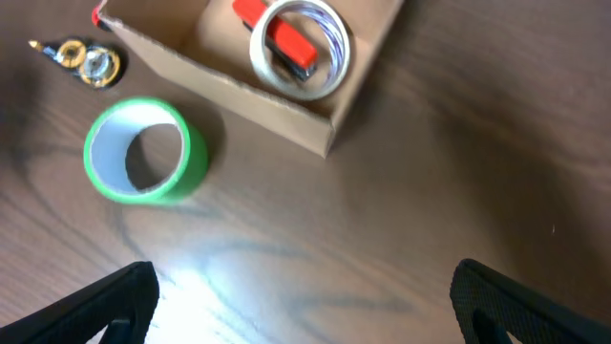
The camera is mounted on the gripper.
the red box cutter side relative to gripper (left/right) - left
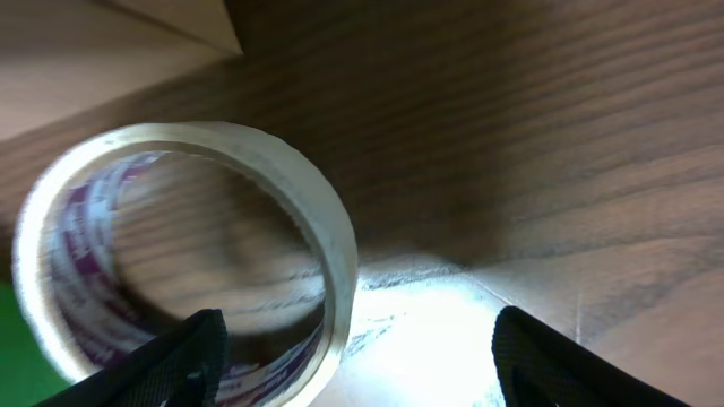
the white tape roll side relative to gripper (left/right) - left
